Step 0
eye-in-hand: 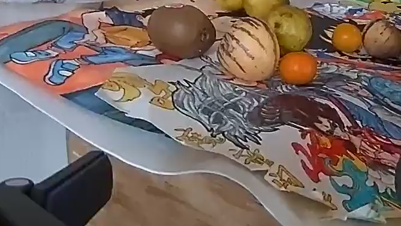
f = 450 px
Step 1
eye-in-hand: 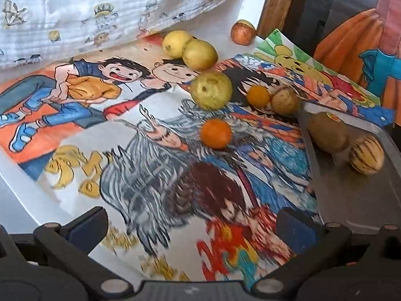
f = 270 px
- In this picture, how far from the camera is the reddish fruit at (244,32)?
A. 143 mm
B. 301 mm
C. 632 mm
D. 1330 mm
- C
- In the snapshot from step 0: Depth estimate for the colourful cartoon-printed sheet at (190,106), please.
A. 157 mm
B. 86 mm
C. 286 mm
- C
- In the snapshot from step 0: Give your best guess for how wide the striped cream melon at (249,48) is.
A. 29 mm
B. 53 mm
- B
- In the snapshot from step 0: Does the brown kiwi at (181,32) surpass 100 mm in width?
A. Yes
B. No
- B
